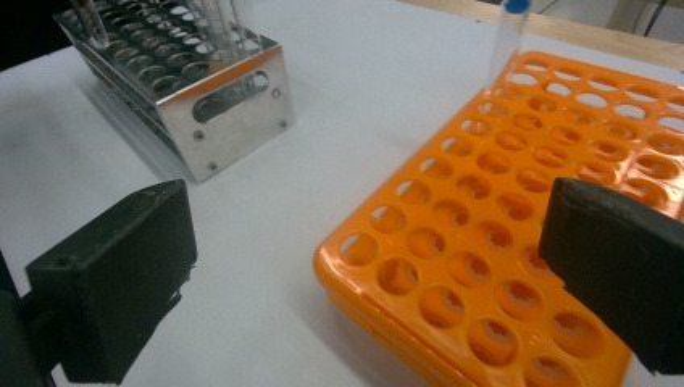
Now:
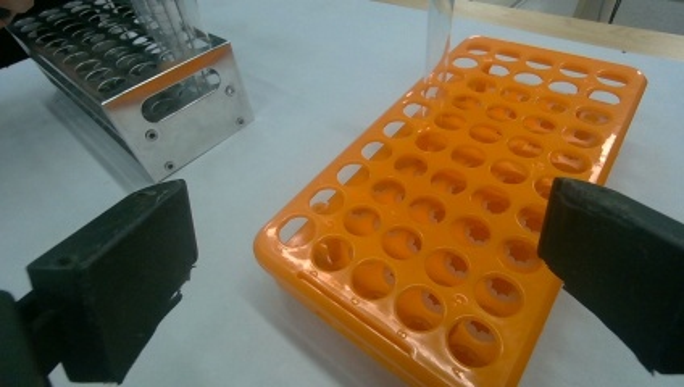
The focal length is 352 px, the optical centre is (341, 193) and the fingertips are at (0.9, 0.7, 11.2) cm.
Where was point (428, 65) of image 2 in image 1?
[489, 81]
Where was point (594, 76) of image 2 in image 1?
[664, 101]
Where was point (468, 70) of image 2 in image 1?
[527, 87]
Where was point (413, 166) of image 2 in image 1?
[476, 188]
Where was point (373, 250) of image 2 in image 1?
[440, 275]
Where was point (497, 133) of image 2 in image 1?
[562, 157]
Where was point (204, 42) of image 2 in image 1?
[255, 44]
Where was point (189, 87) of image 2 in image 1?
[233, 87]
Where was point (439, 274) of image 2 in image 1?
[510, 306]
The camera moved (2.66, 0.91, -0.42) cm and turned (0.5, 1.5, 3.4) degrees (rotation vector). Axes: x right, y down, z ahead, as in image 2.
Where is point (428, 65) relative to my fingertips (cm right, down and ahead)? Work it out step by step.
Same point in image 1: (489, 81)
Lens distortion: small
Without the rotation = (489, 81) rotated by (-0.5, -1.5, -3.4) degrees = (471, 77)
Disparity in x = 471 − 428 = 43 px
Pixels from centre = 471 − 341 = 130 px
Depth = (focal length × move right − pixels from centre × move ahead) ÷ disparity = (352 × 2.66 − 130 × (-0.42)) ÷ 43 = (936.32 − (-54.6)) ÷ 43 = 990.92 ÷ 43 = 23.0 cm
Right of the camera = (x − centre x) × depth ÷ focal length = (428 − 341) × 23.0 ÷ 352 = 5.7 cm
Down from the camera = (y − centre y) × depth ÷ focal length = (65 − 193) × 23.0 ÷ 352 = -8.4 cm
Offset = (right, down, depth) − fingertips = (5.7, -8.4, 23.0) − (0.9, 0.7, 11.2) = (4.8, -9.1, 11.8) cm
If I closed now, would that point be between the fingertips? no
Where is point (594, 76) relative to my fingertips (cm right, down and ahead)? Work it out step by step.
Same point in image 1: (664, 101)
Lens distortion: small
Without the rotation = (664, 101) rotated by (-0.5, -1.5, -3.4) degrees = (641, 88)
Disparity in x = 641 − 594 = 47 px
Pixels from centre = 641 − 341 = 300 px
Depth = (focal length × move right − pixels from centre × move ahead) ÷ disparity = (352 × 2.66 − 300 × (-0.42)) ÷ 47 = (936.32 − (-126)) ÷ 47 = 1062.32 ÷ 47 = 22.6 cm
Right of the camera ≈ 16.4 cm
Down from the camera ≈ -7.6 cm
Offset = (right, down, depth) − fingertips = (16.4, -7.6, 22.6) − (0.9, 0.7, 11.2) = (15.5, -8.3, 11.4) cm
If I closed now, would that point be between the fingertips? no
